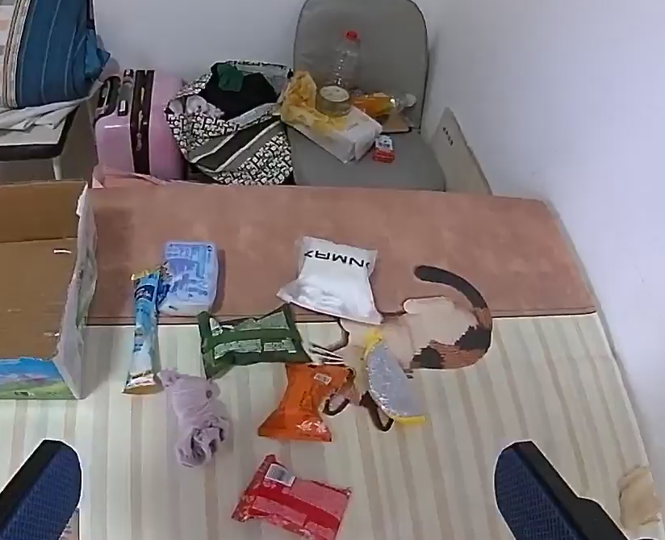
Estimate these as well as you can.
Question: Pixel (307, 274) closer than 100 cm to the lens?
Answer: Yep.

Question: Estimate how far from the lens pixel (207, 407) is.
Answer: 53.3 cm.

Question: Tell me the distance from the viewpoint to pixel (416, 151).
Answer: 132.3 cm.

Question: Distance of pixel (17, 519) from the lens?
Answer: 6.9 cm.

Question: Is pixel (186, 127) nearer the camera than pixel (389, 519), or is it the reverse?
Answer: Pixel (389, 519).

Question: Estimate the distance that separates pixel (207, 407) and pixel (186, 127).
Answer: 83.6 cm.

